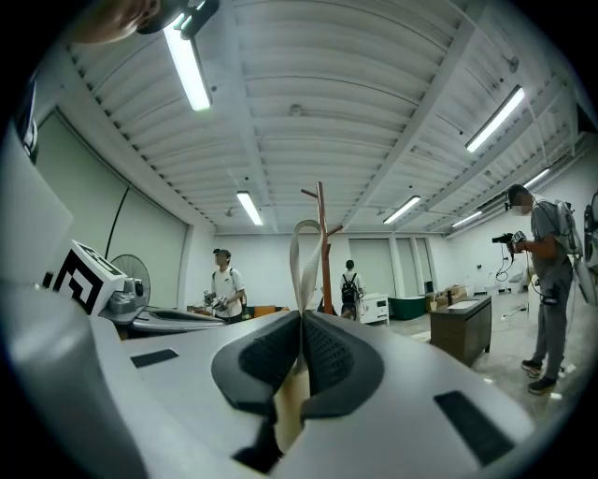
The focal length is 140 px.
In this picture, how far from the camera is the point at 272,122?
Around 1540 millimeters.
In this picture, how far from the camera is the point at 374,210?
Around 3713 millimeters.
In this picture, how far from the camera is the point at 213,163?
Around 2088 millimeters.
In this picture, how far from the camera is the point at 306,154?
Around 2102 millimeters.
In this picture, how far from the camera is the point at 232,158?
Around 2061 millimeters.
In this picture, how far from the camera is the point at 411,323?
Around 3077 millimeters.
